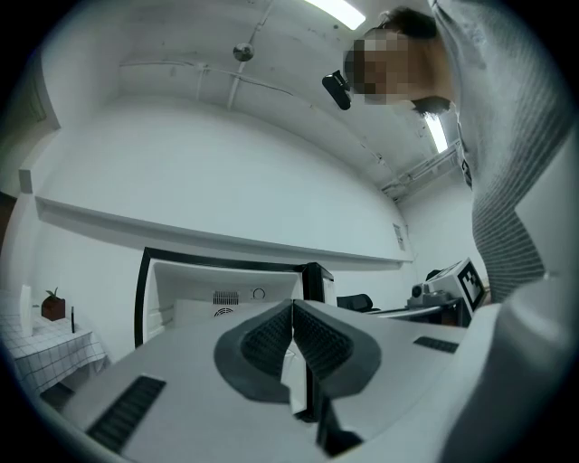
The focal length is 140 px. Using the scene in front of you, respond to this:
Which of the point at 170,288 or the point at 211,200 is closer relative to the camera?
the point at 170,288

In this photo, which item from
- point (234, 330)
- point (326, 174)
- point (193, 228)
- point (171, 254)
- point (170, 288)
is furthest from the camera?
point (326, 174)

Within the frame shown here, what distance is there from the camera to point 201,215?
30.50 inches

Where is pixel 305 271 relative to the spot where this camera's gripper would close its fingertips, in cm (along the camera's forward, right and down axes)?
(26.3, 3.5, 5.7)

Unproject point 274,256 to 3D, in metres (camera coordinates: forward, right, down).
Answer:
(1.034, -0.119, 0.185)

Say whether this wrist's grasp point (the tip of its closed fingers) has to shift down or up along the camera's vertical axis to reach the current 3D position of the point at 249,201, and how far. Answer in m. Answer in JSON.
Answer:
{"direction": "up", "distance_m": 0.288}

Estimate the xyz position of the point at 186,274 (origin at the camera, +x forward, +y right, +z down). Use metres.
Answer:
(0.305, -0.275, 0.112)

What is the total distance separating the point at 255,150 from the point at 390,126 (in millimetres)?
2019

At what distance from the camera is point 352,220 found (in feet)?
5.364

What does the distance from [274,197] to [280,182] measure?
0.196 m

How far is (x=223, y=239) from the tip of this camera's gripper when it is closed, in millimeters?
868

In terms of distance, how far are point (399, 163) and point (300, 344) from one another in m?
3.215

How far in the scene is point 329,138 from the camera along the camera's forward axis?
5.552 feet

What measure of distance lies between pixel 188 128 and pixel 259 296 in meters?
1.496

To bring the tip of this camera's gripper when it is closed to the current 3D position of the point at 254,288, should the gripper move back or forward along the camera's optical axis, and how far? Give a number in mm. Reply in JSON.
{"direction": "forward", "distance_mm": 383}

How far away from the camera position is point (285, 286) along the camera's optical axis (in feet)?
1.402

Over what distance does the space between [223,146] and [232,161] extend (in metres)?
0.194

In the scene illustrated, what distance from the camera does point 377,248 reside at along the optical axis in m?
1.773

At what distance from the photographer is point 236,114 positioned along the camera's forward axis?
49.48 inches

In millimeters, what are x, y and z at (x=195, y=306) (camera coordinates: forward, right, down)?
(372, -316, 248)

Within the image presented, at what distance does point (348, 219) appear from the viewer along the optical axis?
1590 mm

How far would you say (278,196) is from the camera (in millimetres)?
1145

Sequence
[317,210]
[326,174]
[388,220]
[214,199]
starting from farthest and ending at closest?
[388,220] → [326,174] → [317,210] → [214,199]

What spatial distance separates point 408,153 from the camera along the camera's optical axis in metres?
1.823

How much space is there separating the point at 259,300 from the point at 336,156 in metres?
2.291

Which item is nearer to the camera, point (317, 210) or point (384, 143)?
point (317, 210)

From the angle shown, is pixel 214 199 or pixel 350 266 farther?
pixel 350 266
